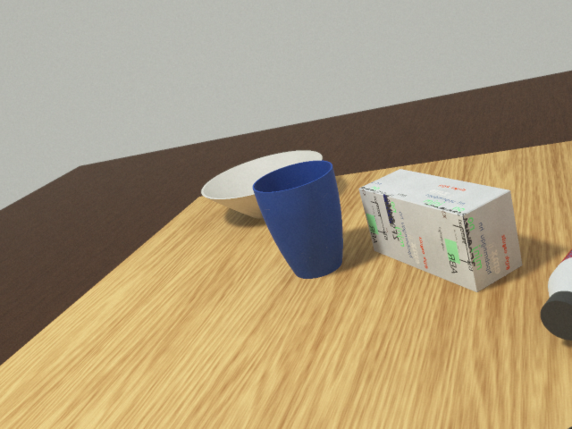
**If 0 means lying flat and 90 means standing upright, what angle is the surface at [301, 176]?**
88°

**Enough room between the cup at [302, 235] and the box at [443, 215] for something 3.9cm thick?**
no

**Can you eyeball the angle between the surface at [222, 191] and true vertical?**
45°

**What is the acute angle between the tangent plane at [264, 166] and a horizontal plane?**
45°

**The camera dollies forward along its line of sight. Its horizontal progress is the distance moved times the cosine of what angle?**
20°

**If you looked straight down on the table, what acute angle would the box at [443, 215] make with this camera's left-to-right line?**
61°

